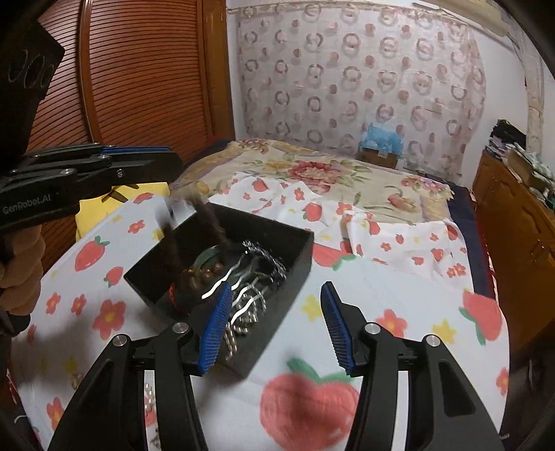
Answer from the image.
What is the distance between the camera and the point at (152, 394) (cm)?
The point at (152, 394) sits about 12.3 cm away.

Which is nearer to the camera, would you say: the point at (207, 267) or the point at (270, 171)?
The point at (207, 267), by the look of it.

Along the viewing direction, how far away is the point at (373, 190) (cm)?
I'd say 91.5 cm.

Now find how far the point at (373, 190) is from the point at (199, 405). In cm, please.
Roughly 100.6 cm in a straight line.

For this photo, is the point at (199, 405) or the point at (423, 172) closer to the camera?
The point at (199, 405) is closer.

